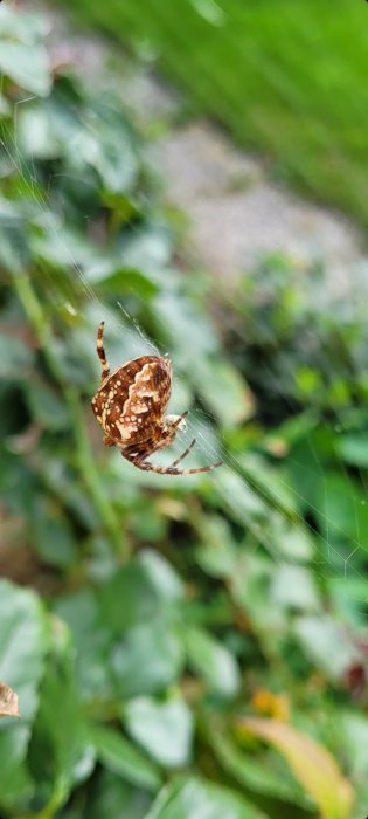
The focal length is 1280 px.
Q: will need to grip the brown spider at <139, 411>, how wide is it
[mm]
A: 11 millimetres
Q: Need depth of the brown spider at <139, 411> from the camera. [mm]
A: 197 millimetres
